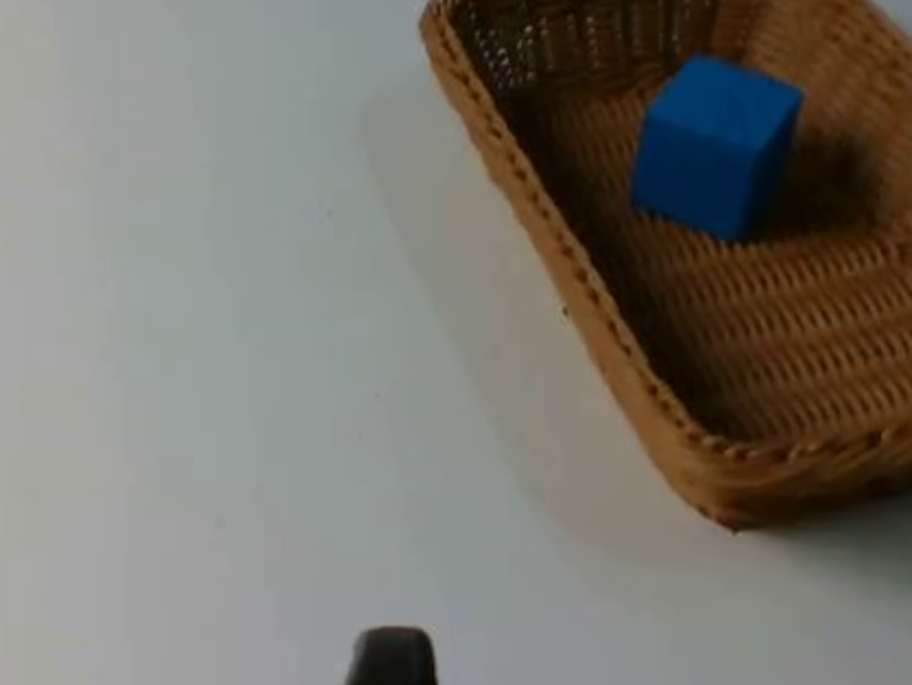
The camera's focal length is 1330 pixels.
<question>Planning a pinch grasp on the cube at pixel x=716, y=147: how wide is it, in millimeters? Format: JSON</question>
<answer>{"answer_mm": 62}</answer>
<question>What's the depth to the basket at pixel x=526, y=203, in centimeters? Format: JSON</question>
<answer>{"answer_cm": 51.8}</answer>
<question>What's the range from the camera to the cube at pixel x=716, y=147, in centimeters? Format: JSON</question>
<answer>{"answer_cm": 54.8}</answer>
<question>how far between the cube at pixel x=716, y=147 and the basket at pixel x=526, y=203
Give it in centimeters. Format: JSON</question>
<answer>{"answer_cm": 9.0}</answer>
